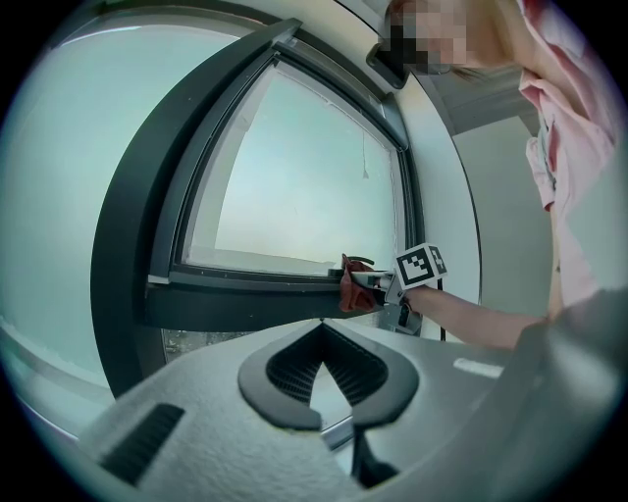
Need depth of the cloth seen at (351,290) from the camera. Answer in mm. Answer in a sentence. Measured from the camera, the cloth seen at (351,290) is 317 mm away.
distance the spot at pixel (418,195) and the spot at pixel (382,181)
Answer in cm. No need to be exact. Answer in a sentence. The spot at pixel (382,181) lies at a distance from the spot at pixel (418,195) of about 21 cm.
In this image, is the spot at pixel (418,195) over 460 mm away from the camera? Yes.
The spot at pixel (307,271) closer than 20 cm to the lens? No.
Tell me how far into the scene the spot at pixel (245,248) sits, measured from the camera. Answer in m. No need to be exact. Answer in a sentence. From the lens, the spot at pixel (245,248) is about 0.30 m away.
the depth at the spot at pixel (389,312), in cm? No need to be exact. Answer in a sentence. From the viewpoint of this photo, the spot at pixel (389,312) is 27 cm away.
